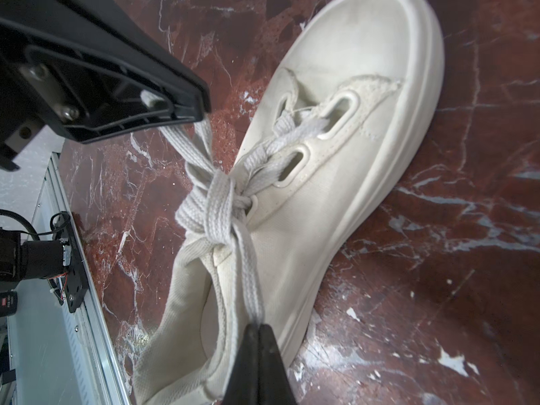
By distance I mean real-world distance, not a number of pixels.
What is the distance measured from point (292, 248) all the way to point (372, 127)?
6.5 cm

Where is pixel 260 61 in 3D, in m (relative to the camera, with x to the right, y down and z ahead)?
(-0.009, -0.121, 0.210)

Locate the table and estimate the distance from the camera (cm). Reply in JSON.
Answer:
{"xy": [466, 245], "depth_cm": 12.4}

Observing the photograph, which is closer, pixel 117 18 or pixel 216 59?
pixel 117 18

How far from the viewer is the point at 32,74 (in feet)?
0.289

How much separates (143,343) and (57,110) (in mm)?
267

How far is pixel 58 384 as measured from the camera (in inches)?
15.40

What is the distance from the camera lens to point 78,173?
0.446 metres

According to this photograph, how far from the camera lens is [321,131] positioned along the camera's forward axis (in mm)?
114

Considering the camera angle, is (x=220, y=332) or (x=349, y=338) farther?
(x=349, y=338)

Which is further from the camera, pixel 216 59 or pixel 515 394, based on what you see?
pixel 216 59

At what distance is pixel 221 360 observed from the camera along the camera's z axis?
105mm

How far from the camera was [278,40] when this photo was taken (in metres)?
0.201

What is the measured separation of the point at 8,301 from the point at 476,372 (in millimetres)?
985

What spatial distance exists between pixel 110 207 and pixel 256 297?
36.6cm

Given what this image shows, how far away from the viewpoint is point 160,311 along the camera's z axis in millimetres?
257

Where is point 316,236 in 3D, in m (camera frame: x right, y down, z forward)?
(0.022, 0.016, 0.115)

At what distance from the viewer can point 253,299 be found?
0.300ft
